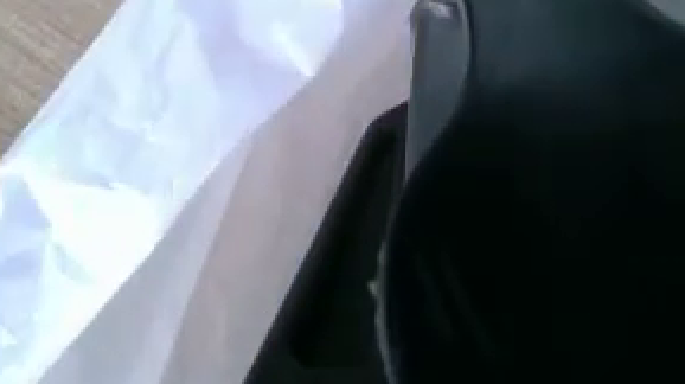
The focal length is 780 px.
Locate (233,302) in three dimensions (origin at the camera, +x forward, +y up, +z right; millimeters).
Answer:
(255, -34, -33)

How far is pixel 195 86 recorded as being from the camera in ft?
0.466

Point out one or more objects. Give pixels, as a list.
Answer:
- crumpled bag [143, 269]

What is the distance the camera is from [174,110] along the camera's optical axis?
0.467ft

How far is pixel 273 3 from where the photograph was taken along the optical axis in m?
0.141

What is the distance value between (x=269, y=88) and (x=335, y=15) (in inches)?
0.70

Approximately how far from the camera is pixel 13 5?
32.9 cm

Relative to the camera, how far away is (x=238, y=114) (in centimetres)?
14.3

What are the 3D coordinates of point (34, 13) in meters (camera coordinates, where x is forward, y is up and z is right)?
(0.325, 0.071, -0.118)

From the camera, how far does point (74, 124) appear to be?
0.144 metres

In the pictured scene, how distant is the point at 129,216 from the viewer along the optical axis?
0.473 feet

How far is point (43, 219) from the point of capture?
0.146 m
